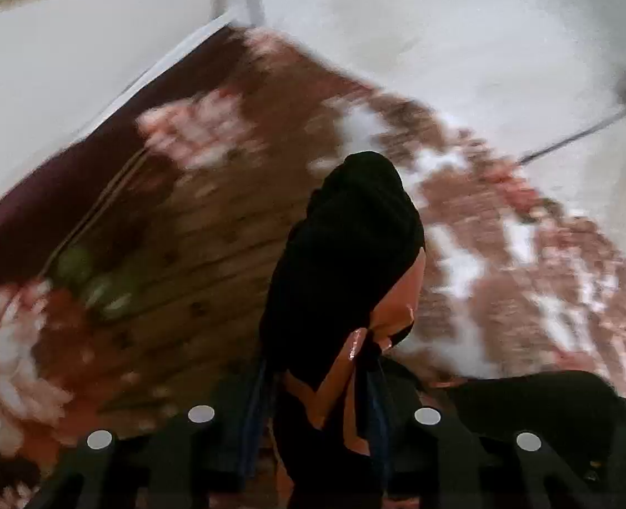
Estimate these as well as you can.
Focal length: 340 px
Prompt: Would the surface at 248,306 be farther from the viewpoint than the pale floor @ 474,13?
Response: No

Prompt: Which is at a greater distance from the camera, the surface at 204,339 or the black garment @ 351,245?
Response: That's the surface at 204,339.

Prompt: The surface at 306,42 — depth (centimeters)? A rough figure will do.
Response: 59 centimeters from the camera.

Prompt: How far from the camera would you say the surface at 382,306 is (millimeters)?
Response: Looks like 109 millimeters.

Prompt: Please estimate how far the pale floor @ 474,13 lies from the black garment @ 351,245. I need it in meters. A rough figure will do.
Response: approx 0.68 meters

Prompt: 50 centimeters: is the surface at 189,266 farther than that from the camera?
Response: No

